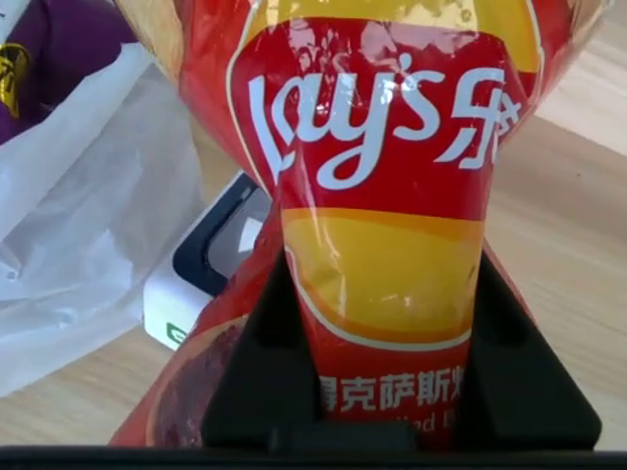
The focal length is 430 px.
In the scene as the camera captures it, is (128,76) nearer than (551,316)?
Yes

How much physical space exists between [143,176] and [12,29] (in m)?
0.093

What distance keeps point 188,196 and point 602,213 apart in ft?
1.279

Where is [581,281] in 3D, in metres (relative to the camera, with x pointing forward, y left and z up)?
(0.339, -0.225, -0.039)

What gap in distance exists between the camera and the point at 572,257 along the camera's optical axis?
13.82 inches

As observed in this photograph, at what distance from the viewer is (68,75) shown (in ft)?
0.755

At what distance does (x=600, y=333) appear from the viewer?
1.021ft

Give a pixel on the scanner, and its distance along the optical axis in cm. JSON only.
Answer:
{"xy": [210, 255], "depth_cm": 20.9}

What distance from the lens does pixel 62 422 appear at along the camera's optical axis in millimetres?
210

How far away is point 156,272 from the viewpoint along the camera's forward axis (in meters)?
0.200

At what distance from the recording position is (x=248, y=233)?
0.720 ft

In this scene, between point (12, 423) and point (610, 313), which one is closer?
point (12, 423)

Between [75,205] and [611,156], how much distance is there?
510 millimetres

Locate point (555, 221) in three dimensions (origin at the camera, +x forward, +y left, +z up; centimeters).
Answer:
(37.4, -22.3, 1.2)

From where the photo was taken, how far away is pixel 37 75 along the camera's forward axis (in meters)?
0.214

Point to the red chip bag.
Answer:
[384, 223]

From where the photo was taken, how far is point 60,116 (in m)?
0.169

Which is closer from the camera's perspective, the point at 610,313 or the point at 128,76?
the point at 128,76

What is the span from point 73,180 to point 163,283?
2.33 inches
